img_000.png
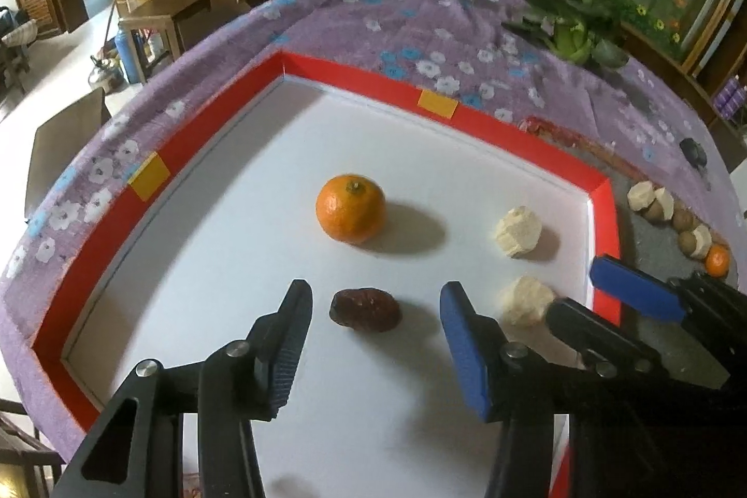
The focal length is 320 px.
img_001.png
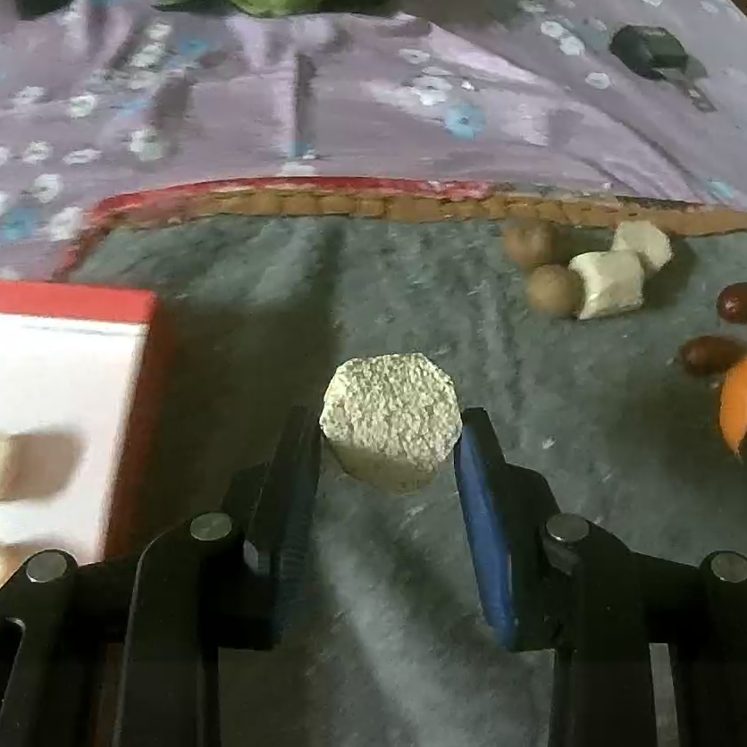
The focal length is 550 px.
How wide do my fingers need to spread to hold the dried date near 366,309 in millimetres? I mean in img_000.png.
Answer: Approx. 19mm.
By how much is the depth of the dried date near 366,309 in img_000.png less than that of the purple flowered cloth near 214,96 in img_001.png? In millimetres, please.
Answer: 170mm.
